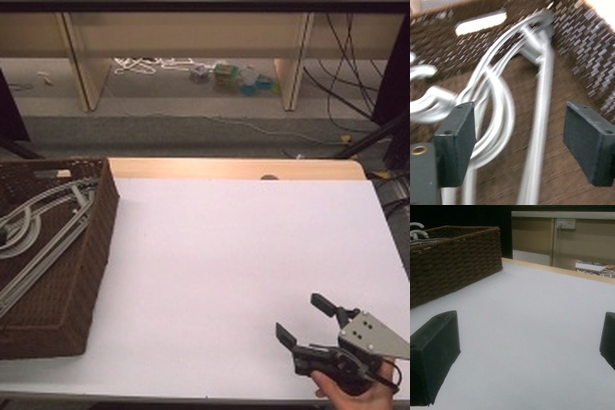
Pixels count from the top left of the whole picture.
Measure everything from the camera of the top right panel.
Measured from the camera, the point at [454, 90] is 321 millimeters away.
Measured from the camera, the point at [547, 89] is 300 millimeters away.
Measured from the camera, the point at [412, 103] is 174 millimeters away.
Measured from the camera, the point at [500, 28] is 313 millimeters away.
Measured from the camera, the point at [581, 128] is 89 millimeters away.
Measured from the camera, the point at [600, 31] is 227 millimeters away.
